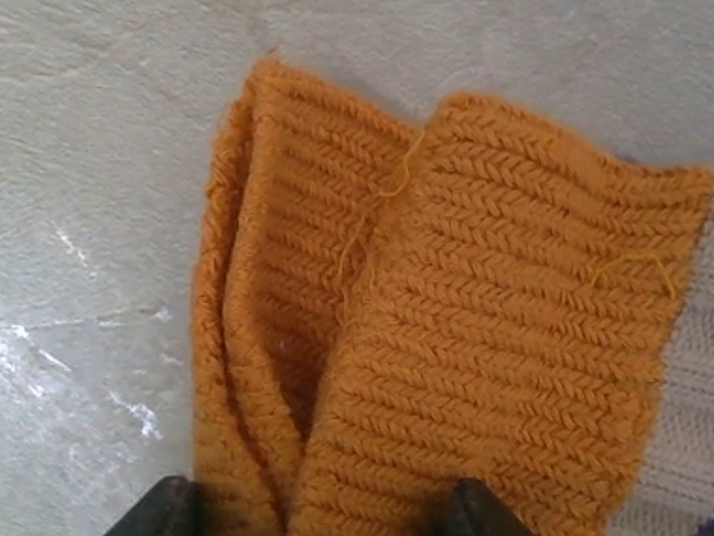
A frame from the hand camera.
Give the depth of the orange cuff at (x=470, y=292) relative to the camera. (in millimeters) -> approximately 90 mm
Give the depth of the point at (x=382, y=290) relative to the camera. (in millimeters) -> approximately 89 mm
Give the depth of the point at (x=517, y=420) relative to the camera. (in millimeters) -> approximately 92 mm
